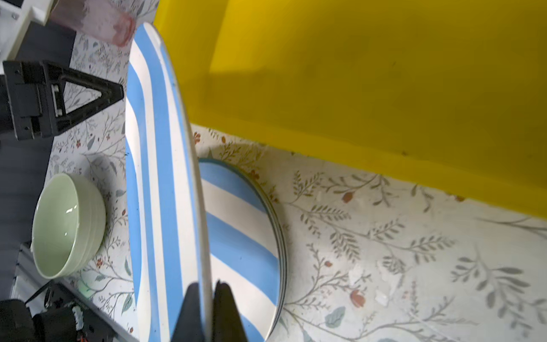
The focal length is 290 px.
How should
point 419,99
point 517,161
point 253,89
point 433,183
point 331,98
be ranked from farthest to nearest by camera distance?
point 253,89 > point 331,98 > point 419,99 > point 517,161 > point 433,183

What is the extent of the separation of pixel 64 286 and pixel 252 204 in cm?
45.2

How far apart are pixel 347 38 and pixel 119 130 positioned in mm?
389

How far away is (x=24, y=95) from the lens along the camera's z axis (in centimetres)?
20.1

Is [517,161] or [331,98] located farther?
[331,98]

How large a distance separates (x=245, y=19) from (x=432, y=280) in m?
0.310

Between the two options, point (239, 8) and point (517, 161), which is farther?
point (239, 8)

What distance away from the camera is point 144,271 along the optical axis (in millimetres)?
165

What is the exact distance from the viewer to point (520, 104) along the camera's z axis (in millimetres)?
240

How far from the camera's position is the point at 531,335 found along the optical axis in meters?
0.236

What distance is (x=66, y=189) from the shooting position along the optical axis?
17.37 inches

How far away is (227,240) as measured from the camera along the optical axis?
0.991 feet

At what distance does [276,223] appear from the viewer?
0.296 meters

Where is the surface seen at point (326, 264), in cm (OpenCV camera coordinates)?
(4.4, 7.9, 29.2)

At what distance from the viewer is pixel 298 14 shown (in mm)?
315

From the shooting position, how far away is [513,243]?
0.242m

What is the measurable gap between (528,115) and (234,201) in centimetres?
23.3

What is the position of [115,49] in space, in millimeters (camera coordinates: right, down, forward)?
(-312, -224, 497)

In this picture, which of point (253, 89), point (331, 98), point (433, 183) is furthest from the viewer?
point (253, 89)

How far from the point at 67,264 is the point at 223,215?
267 millimetres

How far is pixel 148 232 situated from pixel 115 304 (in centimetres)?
35.7

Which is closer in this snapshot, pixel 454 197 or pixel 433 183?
pixel 433 183

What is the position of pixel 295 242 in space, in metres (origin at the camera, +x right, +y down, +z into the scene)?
(0.018, 0.065, 0.307)
